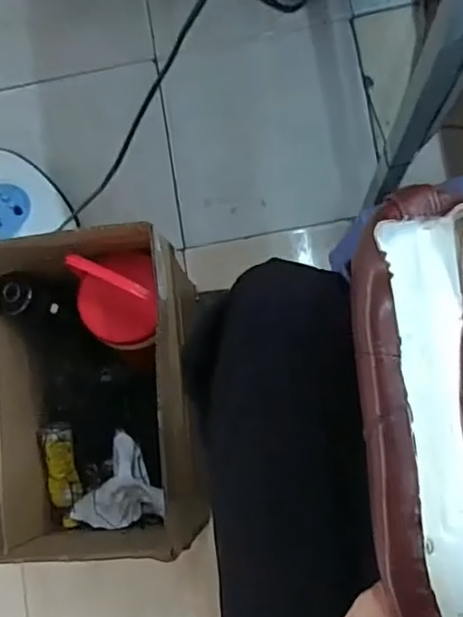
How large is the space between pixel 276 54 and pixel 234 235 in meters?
0.363

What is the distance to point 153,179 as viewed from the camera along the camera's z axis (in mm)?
1258

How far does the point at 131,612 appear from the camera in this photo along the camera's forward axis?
1147 millimetres

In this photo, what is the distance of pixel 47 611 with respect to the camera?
3.750ft

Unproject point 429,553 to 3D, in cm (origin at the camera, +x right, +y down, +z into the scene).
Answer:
(8.5, 10.6, 25.6)

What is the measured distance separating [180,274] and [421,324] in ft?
2.314

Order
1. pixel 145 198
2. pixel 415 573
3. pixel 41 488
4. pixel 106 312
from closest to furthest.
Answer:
pixel 415 573, pixel 106 312, pixel 41 488, pixel 145 198

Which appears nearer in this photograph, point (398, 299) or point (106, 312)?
point (398, 299)

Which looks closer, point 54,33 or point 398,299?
point 398,299

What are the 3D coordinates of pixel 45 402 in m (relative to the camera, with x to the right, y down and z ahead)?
(-0.342, 0.173, 1.115)

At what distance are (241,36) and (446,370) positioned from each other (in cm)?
115.2

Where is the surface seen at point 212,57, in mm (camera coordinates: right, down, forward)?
(-38, -491, 1282)

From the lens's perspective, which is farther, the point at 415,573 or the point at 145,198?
the point at 145,198

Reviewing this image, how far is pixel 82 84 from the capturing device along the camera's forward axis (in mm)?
1336

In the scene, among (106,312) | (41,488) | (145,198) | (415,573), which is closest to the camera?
(415,573)

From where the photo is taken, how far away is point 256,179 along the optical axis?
126.2cm

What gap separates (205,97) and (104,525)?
2.805 feet

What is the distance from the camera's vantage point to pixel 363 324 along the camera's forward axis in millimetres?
284

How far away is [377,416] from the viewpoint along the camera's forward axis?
0.274 metres

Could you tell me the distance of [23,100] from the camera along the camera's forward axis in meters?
1.342

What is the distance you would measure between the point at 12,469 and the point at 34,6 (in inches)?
38.33

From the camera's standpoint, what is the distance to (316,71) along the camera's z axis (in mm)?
1265

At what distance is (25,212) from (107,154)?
0.216m
